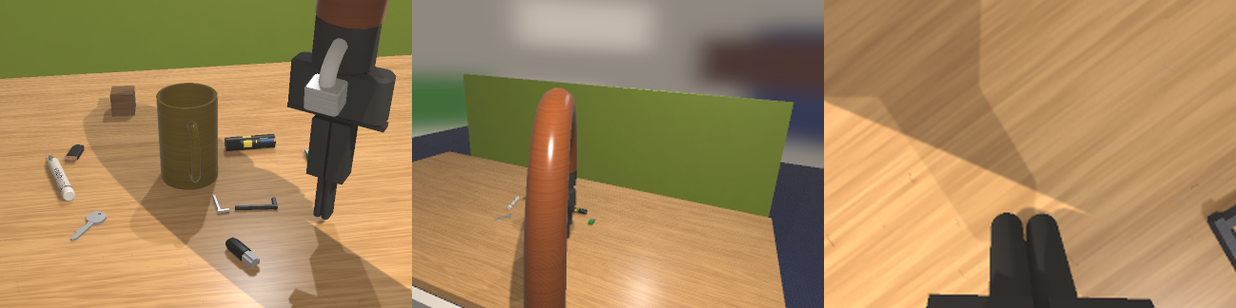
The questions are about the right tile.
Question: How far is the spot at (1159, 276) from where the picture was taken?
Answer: ~18.7 cm

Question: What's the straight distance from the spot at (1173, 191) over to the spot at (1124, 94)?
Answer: ~3.1 cm

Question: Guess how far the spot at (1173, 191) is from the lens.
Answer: ~18.1 cm

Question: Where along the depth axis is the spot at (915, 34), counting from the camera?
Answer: ~16.4 cm

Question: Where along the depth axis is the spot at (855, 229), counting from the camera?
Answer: ~17.5 cm

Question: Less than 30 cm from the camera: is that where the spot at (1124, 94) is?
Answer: Yep

